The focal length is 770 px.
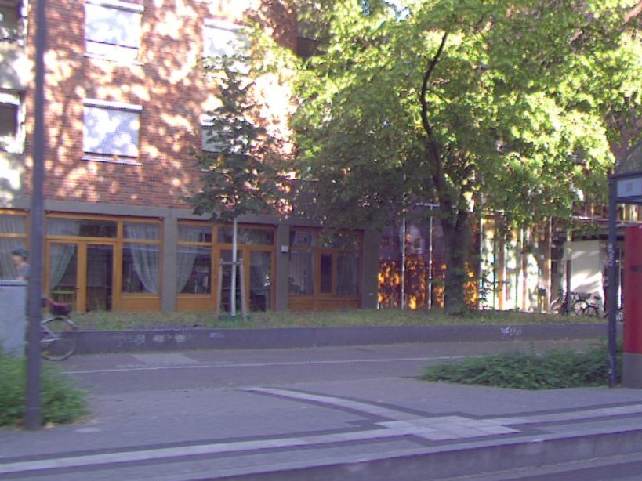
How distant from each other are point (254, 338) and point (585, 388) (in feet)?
27.9

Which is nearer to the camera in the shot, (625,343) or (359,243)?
(625,343)

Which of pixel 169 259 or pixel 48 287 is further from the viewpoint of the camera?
pixel 169 259

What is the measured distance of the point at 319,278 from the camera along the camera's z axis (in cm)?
2748

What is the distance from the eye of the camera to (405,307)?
2151cm

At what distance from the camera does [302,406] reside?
721 centimetres

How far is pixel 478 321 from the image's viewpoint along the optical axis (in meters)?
18.7

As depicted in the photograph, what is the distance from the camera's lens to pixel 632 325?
371 inches

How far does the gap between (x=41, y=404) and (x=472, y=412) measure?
3762mm

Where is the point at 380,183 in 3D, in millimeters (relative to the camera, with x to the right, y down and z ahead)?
(2024, -1833, 26336)

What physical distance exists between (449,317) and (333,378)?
8815 mm

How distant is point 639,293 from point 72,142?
18299 millimetres

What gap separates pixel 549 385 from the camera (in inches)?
336

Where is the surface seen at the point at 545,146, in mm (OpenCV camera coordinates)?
(6141, -2450, 21160)

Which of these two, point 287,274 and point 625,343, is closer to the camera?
point 625,343

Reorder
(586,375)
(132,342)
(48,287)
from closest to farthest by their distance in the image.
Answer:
(586,375) → (48,287) → (132,342)

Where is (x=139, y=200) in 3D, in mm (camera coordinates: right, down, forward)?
(-5663, -1202, 24303)

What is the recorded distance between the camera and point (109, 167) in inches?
939

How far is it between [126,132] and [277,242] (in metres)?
6.03

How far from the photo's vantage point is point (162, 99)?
24.7 metres

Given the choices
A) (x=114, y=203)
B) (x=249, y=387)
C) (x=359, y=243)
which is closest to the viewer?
(x=249, y=387)

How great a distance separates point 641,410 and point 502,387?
1.72 m

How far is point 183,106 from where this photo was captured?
25.1 meters
